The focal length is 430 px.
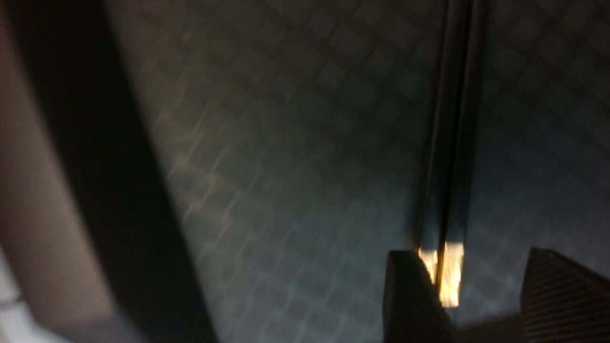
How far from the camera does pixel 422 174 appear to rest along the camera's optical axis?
0.147m

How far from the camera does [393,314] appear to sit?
0.289 feet

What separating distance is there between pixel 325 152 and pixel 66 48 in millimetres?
81

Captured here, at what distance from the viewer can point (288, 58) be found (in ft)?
0.452

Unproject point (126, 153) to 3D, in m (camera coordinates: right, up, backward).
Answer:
(-0.056, 0.007, -0.133)

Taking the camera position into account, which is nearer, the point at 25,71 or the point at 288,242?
the point at 25,71

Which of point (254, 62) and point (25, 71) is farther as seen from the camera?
point (254, 62)

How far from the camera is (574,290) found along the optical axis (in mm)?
97

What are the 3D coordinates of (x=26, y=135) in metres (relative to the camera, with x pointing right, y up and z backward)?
(-0.070, 0.011, -0.109)

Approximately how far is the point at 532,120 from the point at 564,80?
0.016m

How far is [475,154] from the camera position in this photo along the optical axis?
0.146 meters

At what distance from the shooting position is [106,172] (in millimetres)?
125

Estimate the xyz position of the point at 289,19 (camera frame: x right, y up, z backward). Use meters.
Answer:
(-0.006, 0.049, -0.134)

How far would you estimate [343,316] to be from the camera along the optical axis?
6.25 inches

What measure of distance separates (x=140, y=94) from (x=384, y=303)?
0.098 meters

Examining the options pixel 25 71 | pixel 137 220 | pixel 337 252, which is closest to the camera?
pixel 25 71

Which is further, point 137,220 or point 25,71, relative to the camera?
point 137,220

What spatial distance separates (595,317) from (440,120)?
7.2 cm

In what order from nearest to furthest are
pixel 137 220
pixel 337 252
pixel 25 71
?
pixel 25 71 → pixel 137 220 → pixel 337 252

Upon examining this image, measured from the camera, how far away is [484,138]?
0.145 meters

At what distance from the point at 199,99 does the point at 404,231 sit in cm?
8.3

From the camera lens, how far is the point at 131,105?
0.450 ft

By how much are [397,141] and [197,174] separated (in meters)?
0.068
